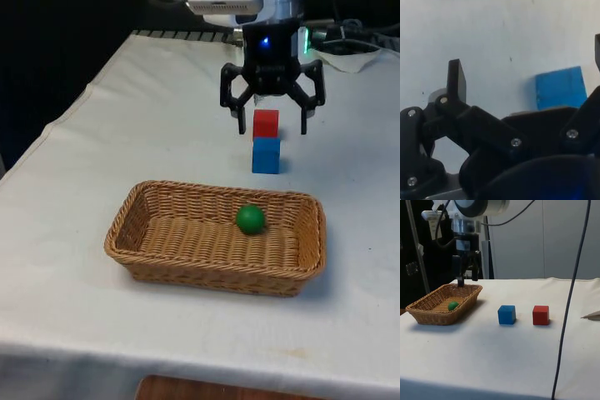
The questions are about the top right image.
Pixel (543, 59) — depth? Around 41 cm.
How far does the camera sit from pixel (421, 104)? 45 cm or so.
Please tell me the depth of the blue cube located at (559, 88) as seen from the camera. Close to 39 cm.
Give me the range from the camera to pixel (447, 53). The camera is 41 cm from pixel (447, 53).
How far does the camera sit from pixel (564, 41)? Approximately 39 cm.
